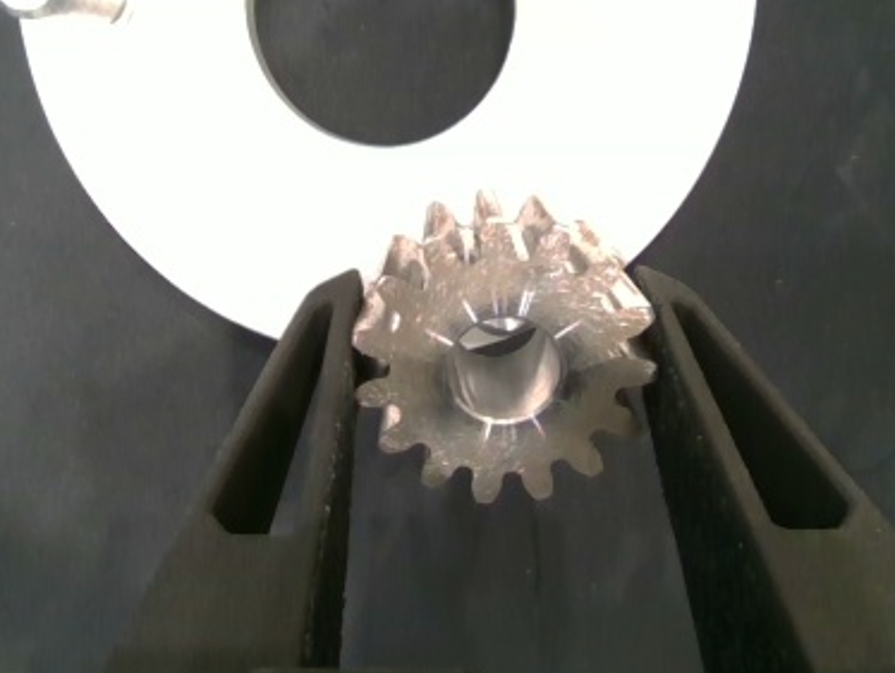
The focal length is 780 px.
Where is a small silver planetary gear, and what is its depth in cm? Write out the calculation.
Position in the image: (503, 317)
Endpoints: (367, 300), (619, 391)
Apparent size = √((619 - 367)² + (391 - 300)²) = 268 px
True size ≈ 3.6 cm
Depth = focal length × true size / apparent size = 780 × 3.6 / 268 = 10.5 cm
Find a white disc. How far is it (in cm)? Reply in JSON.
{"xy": [259, 207], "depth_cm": 15.7}
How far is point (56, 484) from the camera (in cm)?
18.6
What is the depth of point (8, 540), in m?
0.191
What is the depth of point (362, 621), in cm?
19.2
